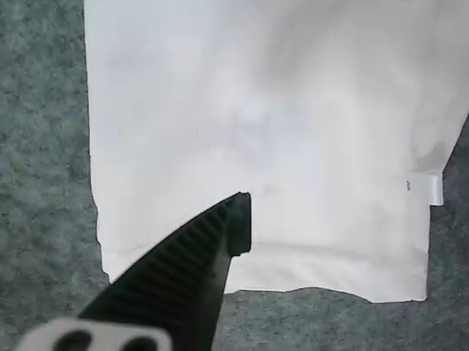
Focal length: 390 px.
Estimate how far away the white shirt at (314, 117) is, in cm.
17.1
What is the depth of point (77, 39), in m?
0.17
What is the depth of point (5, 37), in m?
0.17
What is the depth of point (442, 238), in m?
0.20
